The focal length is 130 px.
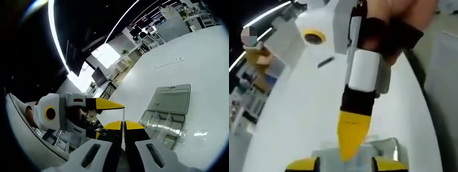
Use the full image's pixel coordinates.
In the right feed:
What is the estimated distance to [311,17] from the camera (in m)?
0.125

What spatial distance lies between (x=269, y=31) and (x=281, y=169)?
16.693 feet

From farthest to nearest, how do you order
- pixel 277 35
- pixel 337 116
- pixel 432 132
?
pixel 277 35
pixel 337 116
pixel 432 132

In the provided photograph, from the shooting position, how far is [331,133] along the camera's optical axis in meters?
0.391

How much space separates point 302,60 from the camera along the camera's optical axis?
114.4cm

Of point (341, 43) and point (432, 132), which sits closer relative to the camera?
point (341, 43)

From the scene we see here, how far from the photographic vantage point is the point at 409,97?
0.316 meters

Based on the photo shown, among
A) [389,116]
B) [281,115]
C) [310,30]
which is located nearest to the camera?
[310,30]

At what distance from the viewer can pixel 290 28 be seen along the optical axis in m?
1.321

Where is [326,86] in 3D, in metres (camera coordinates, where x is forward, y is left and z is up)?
(0.591, 0.075, 0.001)

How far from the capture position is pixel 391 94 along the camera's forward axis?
0.357 meters

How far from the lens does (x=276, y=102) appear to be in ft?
2.999

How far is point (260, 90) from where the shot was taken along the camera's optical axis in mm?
3635

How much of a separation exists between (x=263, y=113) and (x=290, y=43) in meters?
0.741

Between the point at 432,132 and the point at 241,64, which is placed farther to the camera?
the point at 241,64

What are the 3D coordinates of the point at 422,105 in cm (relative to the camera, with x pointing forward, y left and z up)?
(27.9, -19.3, -4.2)

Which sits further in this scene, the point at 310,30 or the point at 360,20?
the point at 310,30

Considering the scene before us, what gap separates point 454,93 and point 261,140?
38.28 inches

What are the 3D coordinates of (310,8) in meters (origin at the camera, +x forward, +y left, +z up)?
(0.136, 0.040, 0.095)

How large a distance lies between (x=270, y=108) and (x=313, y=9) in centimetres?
99.6

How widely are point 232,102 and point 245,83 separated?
2.709 ft

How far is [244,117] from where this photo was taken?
220.4 centimetres

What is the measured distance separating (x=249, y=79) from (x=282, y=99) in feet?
12.237
